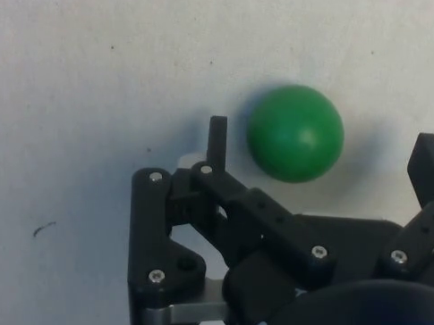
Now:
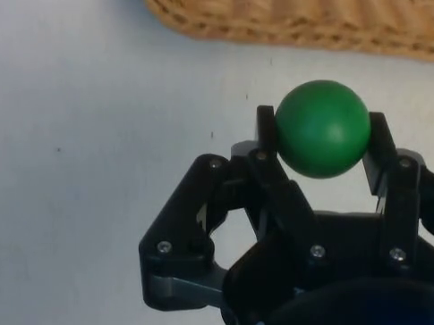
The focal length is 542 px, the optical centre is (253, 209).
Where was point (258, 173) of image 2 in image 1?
moved
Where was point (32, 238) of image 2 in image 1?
out of view
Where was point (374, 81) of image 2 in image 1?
out of view
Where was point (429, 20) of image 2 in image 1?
out of view
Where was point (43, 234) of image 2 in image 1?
out of view
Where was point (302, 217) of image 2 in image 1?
moved
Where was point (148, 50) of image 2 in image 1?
out of view
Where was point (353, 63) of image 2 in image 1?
out of view
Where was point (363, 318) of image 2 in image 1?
on the gripper
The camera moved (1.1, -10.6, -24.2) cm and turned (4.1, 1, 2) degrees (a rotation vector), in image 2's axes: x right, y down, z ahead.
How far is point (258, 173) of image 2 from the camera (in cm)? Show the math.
Match in image 1: it moved, so can't triangulate
Depth by eye ≈ 17.0 cm
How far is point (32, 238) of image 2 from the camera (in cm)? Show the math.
Match in image 1: out of view, so can't triangulate
Depth by eye ≈ 45.1 cm
